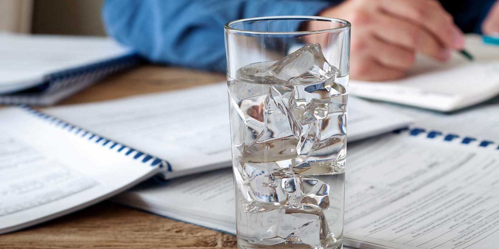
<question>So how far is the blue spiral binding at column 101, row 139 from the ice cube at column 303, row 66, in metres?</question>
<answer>0.218 m.</answer>
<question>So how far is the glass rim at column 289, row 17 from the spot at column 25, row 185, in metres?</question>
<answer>0.219 m.</answer>
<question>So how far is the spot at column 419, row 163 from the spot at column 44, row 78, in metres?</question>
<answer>0.380 m.</answer>
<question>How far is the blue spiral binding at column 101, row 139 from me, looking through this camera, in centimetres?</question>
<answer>54.7 cm.</answer>
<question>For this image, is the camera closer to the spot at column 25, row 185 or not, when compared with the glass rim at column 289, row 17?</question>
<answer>No.</answer>
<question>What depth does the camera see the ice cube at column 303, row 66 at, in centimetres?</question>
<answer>38.6 cm.</answer>
